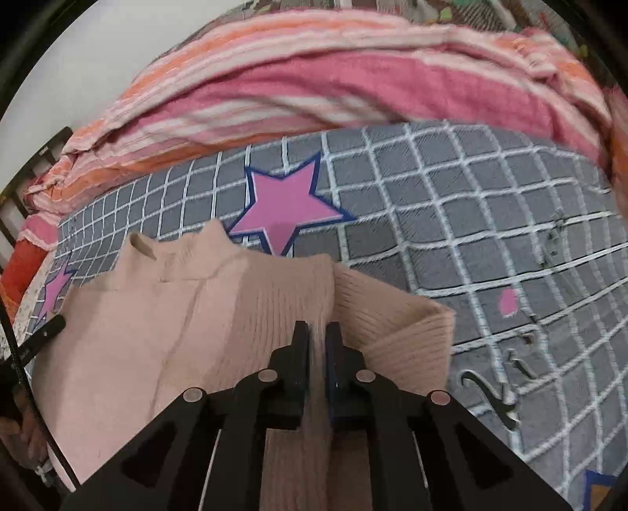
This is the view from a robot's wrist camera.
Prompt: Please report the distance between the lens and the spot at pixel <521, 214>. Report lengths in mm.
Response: I'd say 148 mm.

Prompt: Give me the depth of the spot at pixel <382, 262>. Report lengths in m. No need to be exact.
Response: The spot at pixel <382, 262> sits about 0.16 m away.

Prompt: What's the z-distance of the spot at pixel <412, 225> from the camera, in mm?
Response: Estimated at 174 mm.

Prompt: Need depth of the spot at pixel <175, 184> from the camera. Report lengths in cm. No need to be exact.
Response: Somewhere near 26 cm.

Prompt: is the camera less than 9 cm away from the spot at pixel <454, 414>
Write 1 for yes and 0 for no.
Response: 1

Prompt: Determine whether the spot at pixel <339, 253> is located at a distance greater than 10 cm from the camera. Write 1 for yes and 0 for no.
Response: 1

